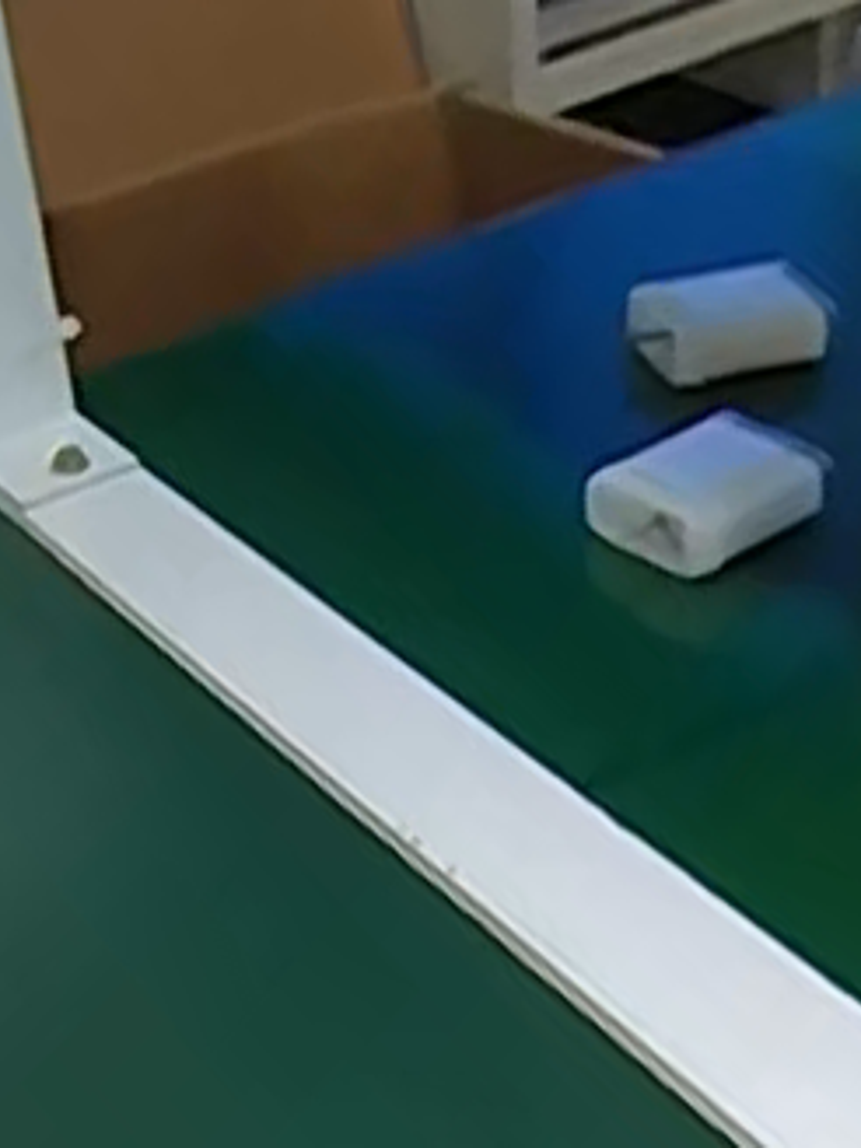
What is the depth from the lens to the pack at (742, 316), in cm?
62.8
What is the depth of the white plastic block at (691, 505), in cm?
54.6
